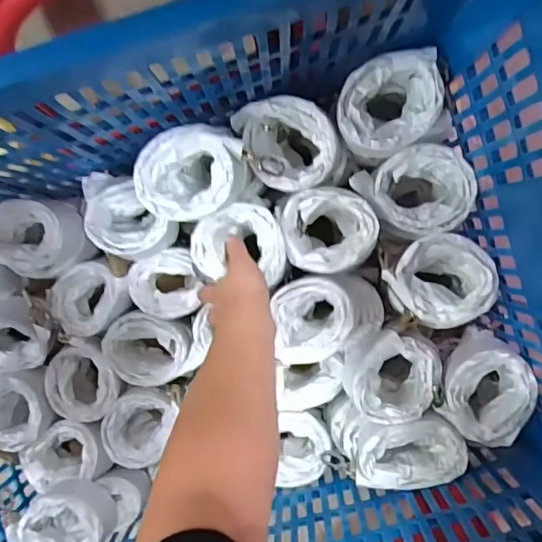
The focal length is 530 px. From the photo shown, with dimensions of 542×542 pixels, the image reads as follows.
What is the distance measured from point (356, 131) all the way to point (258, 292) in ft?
0.59

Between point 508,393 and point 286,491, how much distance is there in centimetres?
28.7

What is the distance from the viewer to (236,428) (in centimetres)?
36.2

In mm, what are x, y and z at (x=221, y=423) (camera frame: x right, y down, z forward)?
(-33, 103, 360)

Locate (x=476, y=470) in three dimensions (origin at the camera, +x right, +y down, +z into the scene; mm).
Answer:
(220, 213, 569)

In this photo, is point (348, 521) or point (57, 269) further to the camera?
point (57, 269)

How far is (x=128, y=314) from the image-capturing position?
66.6cm

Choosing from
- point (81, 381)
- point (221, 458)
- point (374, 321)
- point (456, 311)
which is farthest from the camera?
point (81, 381)

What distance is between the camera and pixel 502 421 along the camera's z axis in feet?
1.79

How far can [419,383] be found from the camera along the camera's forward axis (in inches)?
22.31

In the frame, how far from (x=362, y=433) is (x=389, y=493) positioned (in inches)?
2.72

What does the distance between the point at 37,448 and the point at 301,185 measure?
0.50 metres

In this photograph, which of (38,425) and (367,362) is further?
(38,425)

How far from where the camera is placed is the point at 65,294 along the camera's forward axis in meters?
0.68

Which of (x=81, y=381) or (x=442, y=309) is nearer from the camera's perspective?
(x=442, y=309)

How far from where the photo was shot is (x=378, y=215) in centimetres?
54.1

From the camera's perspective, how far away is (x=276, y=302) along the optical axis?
0.56 metres

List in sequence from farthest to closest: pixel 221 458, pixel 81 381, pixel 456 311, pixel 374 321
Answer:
1. pixel 81 381
2. pixel 374 321
3. pixel 456 311
4. pixel 221 458

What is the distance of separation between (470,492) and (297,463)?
0.21 metres

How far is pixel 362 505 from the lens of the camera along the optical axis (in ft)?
1.87

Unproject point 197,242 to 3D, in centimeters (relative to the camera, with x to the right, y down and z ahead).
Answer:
(-7.8, -3.0, 56.1)

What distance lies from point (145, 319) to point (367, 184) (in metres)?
0.31

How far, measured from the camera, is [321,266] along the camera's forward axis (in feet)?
1.79
